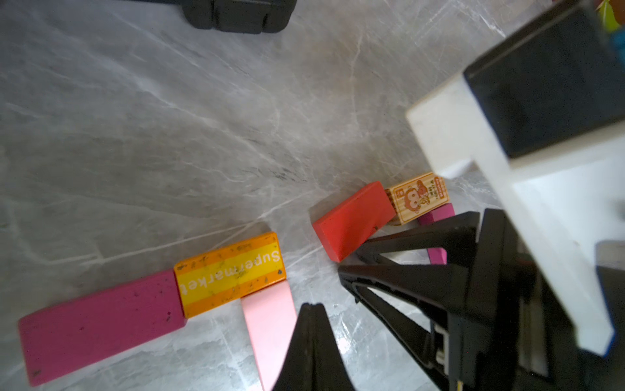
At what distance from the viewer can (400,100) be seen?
208 mm

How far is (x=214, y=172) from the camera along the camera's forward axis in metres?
0.143

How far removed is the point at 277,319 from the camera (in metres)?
0.132

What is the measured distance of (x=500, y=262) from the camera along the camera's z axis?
0.306 ft

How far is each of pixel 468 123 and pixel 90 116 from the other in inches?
7.20

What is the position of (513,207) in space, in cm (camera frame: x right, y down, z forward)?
(6.2, 0.4, 6.6)

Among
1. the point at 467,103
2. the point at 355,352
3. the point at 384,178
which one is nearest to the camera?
the point at 467,103

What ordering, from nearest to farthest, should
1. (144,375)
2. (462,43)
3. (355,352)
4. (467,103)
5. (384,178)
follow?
(467,103), (144,375), (355,352), (384,178), (462,43)

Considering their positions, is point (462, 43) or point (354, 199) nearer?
point (354, 199)

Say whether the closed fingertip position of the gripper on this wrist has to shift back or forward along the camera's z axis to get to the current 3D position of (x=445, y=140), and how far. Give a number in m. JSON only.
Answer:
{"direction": "back", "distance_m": 0.024}

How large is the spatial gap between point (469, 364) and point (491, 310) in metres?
0.026

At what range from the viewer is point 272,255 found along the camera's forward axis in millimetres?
135

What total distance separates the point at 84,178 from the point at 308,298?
149 mm

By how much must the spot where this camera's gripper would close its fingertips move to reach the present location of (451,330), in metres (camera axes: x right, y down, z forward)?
(0.056, 0.000, -0.009)

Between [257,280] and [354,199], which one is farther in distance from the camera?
[354,199]

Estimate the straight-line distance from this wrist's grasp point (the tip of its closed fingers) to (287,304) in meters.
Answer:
0.044

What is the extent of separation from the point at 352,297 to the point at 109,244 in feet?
0.516

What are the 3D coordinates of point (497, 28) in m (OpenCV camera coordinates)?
(0.243, -0.200, 0.284)

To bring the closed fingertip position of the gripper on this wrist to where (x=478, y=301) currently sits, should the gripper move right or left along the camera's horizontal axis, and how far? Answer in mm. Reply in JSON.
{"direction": "right", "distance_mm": 62}

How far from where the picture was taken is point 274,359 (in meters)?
0.128

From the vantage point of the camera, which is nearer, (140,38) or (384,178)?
(140,38)

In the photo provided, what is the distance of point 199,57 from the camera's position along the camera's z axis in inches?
5.84

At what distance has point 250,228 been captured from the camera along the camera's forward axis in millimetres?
147

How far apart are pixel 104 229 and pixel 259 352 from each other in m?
0.107

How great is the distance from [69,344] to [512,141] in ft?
0.614

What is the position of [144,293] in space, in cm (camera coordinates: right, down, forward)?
(-8.4, 4.8, 11.1)

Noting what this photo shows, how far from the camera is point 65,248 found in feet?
0.373
